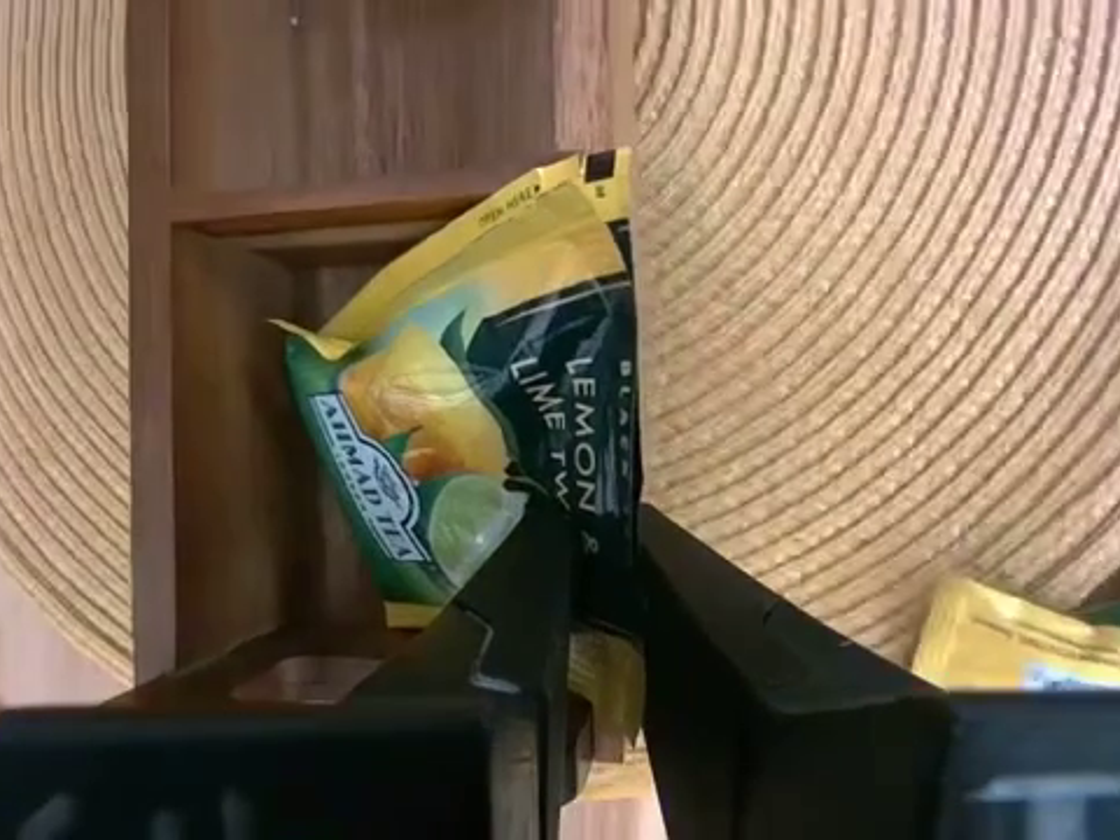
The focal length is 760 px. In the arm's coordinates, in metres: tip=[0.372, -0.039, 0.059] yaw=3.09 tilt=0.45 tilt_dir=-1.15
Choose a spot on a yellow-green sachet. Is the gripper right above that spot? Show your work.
Yellow-green sachet: pixel (472, 421)
Spot straight below the gripper: (644, 511)
Offset right in the picture: about -0.019 m
Offset up in the picture: about 0.018 m
Picture right, in the arm's axes = (cos(yaw), sin(yaw)) = (cos(3.09), sin(3.09)) = (-0.999, 0.052)
Picture up, in the arm's axes = (-sin(yaw), cos(yaw)) = (-0.052, -0.999)
Move = offset right * picture right + offset up * picture up = -0.019 * (-0.999, 0.052) + 0.018 * (-0.052, -0.999) = (0.018, -0.019) m
Goal = tip + move = (0.372, -0.039) + (0.018, -0.019) = (0.390, -0.058) m
Length of the move = sqrt(0.018^2 + (-0.019)^2) = 0.026 m
Lined up (within 0.02 m)? 0.026 >= 0.02, so no
